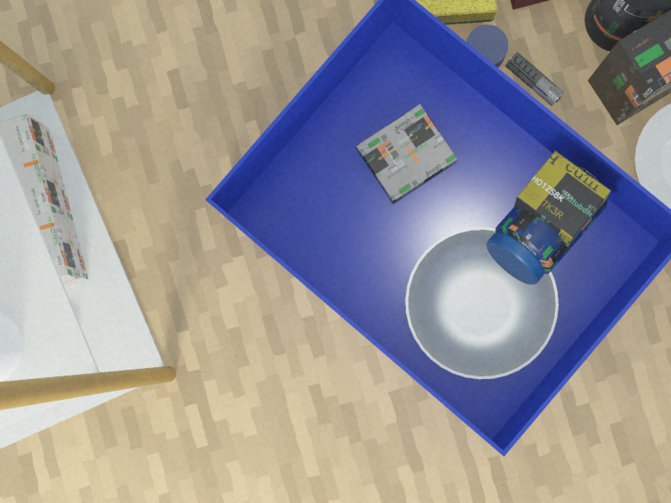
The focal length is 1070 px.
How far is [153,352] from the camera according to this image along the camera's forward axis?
1210 millimetres

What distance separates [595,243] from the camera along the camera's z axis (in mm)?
1203

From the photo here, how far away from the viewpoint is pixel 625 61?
1078 millimetres

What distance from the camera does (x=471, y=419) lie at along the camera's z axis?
1.19 metres

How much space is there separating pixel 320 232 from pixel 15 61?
0.38 metres

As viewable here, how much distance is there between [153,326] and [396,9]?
447 millimetres

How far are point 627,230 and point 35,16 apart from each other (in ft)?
2.38

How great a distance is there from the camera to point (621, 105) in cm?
116.3

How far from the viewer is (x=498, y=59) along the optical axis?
1197 millimetres

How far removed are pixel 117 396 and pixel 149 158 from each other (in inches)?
10.83

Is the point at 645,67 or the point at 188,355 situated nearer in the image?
the point at 645,67

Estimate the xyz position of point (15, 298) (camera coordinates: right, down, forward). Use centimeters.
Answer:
(-27.9, 4.1, 93.4)

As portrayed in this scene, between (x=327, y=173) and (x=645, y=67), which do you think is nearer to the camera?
(x=645, y=67)

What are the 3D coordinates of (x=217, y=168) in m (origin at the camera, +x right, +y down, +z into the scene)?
(-0.135, -0.095, 1.231)

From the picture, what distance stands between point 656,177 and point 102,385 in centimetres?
66.2

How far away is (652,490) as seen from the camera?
1179mm

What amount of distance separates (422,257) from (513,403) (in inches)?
7.59

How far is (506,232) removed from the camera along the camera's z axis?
111.2 centimetres

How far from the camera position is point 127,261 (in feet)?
4.02

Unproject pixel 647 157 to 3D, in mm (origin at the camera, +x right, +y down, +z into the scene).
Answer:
(349, -105, 1199)
